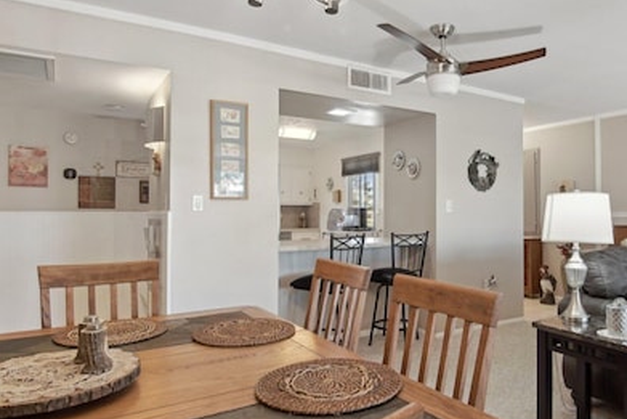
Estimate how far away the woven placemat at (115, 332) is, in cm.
153.5
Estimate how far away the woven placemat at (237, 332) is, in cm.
153.7
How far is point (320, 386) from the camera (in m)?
1.066
